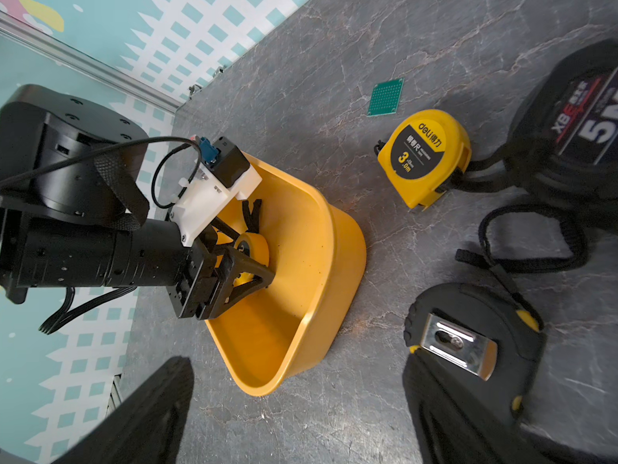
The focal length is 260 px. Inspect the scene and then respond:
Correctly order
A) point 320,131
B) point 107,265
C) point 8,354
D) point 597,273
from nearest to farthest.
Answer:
point 597,273
point 107,265
point 320,131
point 8,354

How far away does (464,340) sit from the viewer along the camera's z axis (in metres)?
0.144

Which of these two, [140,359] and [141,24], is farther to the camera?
[140,359]

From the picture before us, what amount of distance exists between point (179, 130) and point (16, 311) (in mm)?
531

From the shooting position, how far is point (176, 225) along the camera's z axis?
25.0cm

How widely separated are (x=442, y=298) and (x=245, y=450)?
0.275 meters

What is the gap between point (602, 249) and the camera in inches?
5.47

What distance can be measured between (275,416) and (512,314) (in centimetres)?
23.6

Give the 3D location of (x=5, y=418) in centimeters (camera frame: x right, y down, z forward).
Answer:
(-66.6, 38.2, 55.7)

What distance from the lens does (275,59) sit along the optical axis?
0.395 metres

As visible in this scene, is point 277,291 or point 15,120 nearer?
point 15,120

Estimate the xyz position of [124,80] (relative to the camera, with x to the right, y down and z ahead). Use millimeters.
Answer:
(-490, -374, 667)

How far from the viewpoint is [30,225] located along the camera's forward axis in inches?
6.37

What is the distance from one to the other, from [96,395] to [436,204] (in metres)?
0.898

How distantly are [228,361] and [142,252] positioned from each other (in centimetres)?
11.5

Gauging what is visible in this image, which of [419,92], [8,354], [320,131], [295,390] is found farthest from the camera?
[8,354]

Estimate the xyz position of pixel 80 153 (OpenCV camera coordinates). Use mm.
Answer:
(-137, -44, 150)

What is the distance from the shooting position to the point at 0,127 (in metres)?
0.139

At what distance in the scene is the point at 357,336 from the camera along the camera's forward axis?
0.734 feet

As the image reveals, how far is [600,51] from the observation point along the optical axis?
0.119 meters

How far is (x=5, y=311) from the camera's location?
0.549 meters

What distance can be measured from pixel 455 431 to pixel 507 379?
8.5 centimetres

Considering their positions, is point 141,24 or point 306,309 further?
point 141,24
